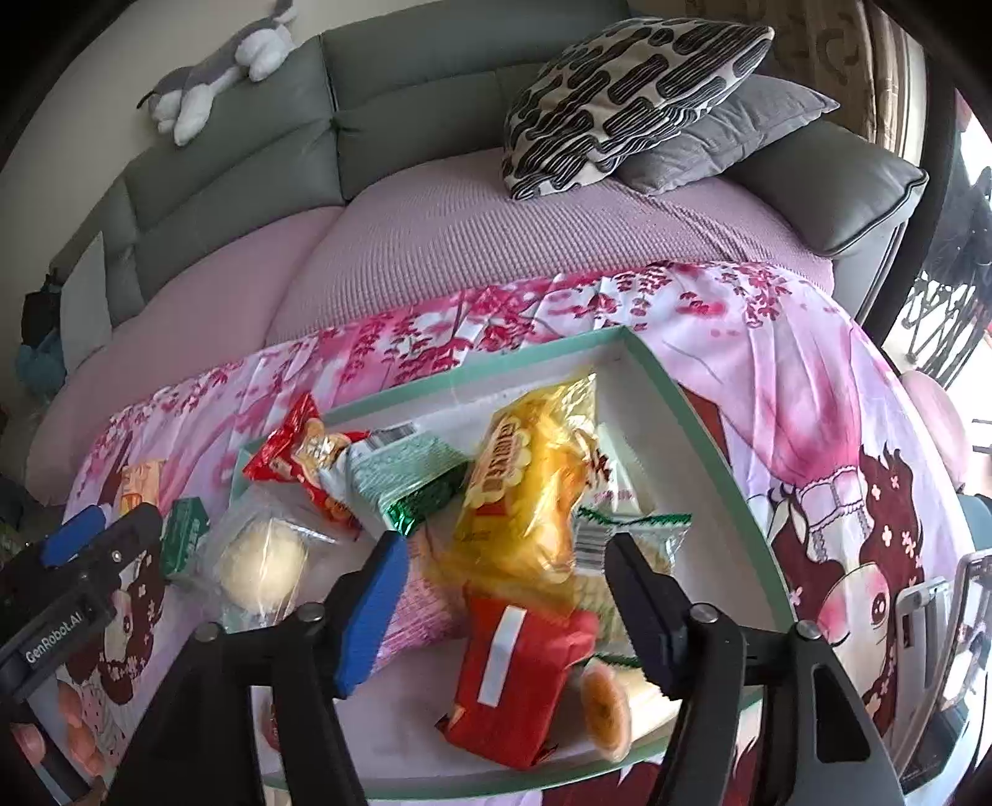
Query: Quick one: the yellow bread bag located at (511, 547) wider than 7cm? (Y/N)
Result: N
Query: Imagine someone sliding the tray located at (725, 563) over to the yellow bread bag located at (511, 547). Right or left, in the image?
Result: left
